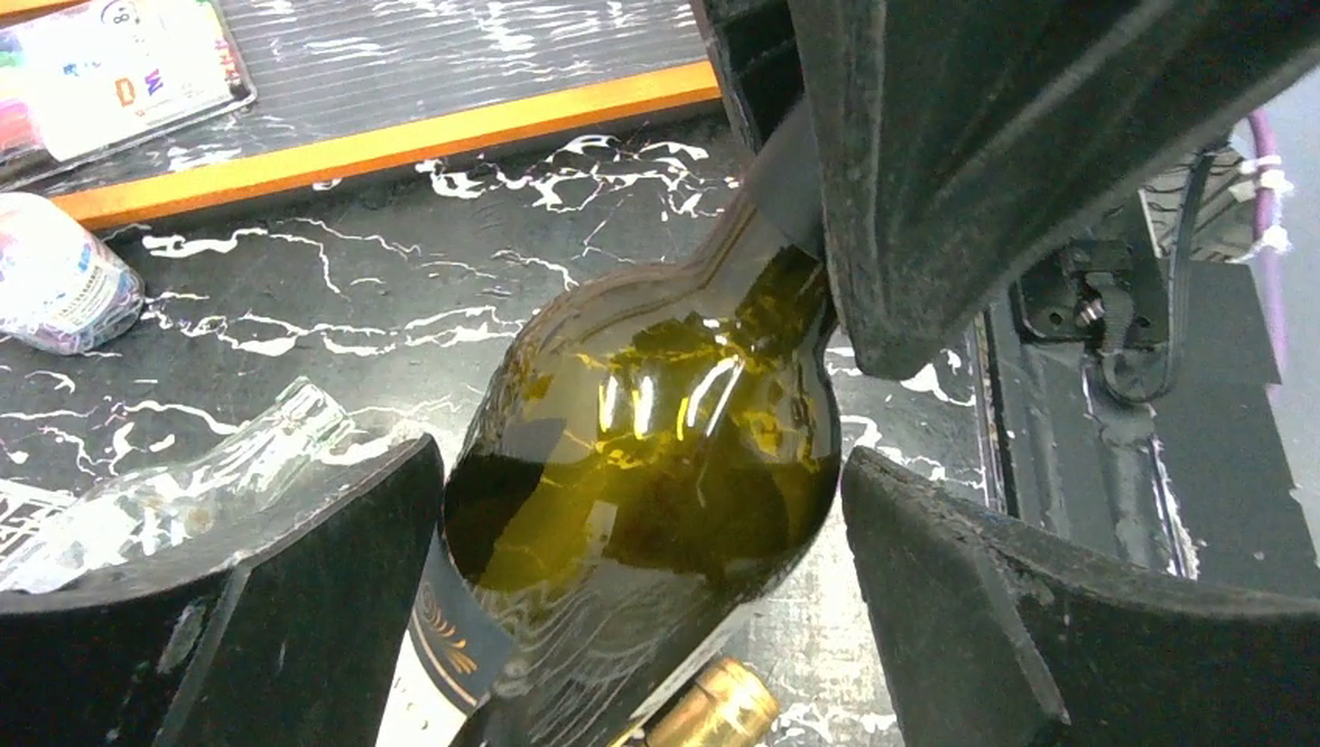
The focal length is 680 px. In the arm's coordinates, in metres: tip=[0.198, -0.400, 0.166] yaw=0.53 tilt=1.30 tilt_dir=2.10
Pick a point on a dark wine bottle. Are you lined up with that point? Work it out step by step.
Dark wine bottle: at (638, 494)
Where the gripper would land if it went straight down: (637, 459)
Gap right in the image ≈ 0.001 m
Gap up in the image ≈ -0.016 m
Image right, in the arm's axes = (cos(yaw), sin(yaw)) = (cos(0.53), sin(0.53)) = (0.863, 0.506)
Image up, in the arm's axes = (-sin(yaw), cos(yaw)) = (-0.506, 0.863)
Move = gap right × image right + gap up × image up = 0.001 × (0.863, 0.506) + (-0.016) × (-0.506, 0.863) = (0.009, -0.013) m
Goal = tip + move = (0.198, -0.400) + (0.009, -0.013) = (0.207, -0.413) m
Distance to move = √(0.009² + (-0.013)²) = 0.016 m
Lined up (within 0.02 m)? 0.016 < 0.02, so yes
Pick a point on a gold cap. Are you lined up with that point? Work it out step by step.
Gold cap: at (726, 711)
Where the gripper would land if it went straight down: (637, 459)
Gap right in the image ≈ 0.027 m
Gap up in the image ≈ -0.054 m
Image right, in the arm's axes = (cos(yaw), sin(yaw)) = (cos(0.53), sin(0.53)) = (0.863, 0.506)
Image up, in the arm's axes = (-sin(yaw), cos(yaw)) = (-0.506, 0.863)
Move = gap right × image right + gap up × image up = 0.027 × (0.863, 0.506) + (-0.054) × (-0.506, 0.863) = (0.051, -0.033) m
Goal = tip + move = (0.198, -0.400) + (0.051, -0.033) = (0.249, -0.433) m
Distance to move = √(0.051² + (-0.033)²) = 0.061 m
Lined up (within 0.02 m)? 0.061 ≥ 0.02, so no
